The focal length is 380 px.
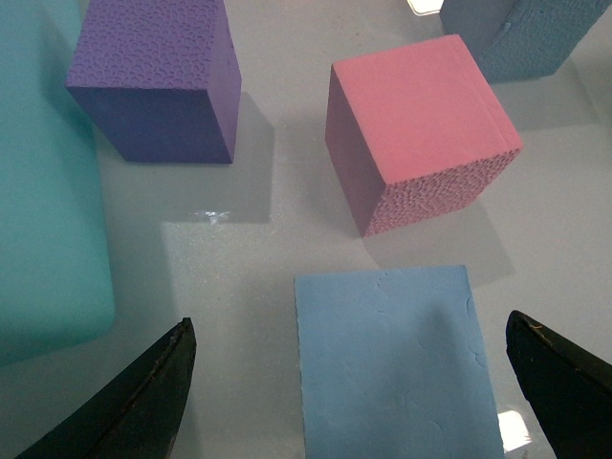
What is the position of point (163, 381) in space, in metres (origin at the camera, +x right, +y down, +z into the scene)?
(-0.030, 0.031, 0.081)

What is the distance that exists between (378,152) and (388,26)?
156mm

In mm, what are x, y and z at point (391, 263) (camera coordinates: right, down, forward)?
(43, 14, 193)

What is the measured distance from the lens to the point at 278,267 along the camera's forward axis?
0.192m

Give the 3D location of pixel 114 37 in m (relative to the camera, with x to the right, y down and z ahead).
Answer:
(-0.080, -0.083, 0.158)

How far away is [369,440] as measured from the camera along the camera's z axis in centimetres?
10.9

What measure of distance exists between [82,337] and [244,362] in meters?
0.071

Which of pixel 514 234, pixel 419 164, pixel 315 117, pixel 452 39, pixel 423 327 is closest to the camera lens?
pixel 423 327

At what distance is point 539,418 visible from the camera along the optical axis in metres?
0.089

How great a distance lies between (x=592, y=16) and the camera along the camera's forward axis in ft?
0.631

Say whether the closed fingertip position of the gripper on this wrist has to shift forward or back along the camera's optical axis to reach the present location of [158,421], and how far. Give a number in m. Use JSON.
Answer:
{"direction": "back", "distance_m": 0.022}

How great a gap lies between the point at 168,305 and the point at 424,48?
16.5 centimetres

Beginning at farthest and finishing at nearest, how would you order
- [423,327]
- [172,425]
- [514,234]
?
[514,234], [423,327], [172,425]

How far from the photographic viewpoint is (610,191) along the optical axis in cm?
21.1

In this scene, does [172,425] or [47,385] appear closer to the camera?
[172,425]

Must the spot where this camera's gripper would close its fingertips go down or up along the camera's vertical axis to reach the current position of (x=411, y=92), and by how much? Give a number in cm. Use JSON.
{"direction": "up", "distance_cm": 7.9}

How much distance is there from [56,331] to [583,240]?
9.83 inches

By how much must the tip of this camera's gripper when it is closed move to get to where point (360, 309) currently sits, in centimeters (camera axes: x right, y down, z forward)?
(0.9, 0.2, 2.1)

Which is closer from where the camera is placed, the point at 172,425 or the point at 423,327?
the point at 172,425

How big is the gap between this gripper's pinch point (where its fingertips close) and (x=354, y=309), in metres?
0.022

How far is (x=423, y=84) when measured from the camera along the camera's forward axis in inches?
6.13

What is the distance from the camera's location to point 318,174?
211 millimetres

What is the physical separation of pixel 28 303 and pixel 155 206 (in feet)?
0.313

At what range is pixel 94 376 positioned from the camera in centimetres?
17.2

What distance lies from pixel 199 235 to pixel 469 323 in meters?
0.135

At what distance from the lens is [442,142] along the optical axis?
14.6 centimetres

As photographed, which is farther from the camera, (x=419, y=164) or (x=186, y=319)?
(x=419, y=164)
